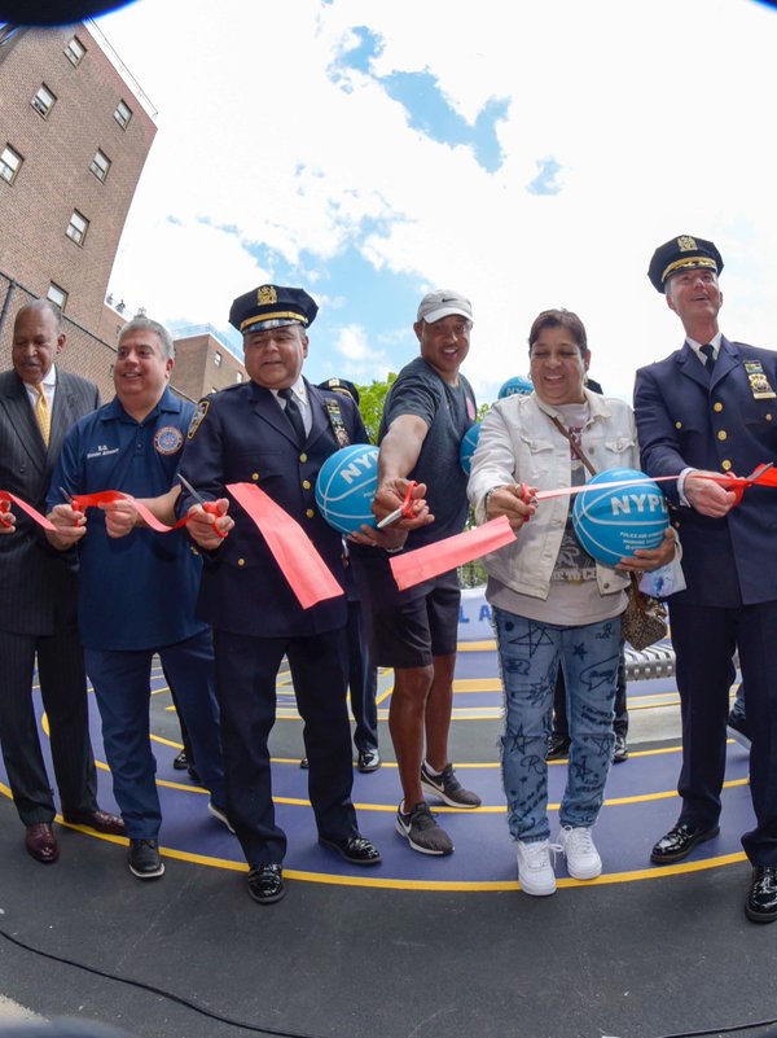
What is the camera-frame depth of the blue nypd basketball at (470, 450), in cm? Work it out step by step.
Opposite edges: (479, 420), (465, 474)
Real span parallel to the image plane ≈ 26.5 cm
Apparent span = √((479 − 465)² + (474 − 420)²) = 56 px
Focal length ≈ 540 px
Distance from the camera = focal length × real span / apparent span = 540 × 26.5 / 56 = 255.5 cm
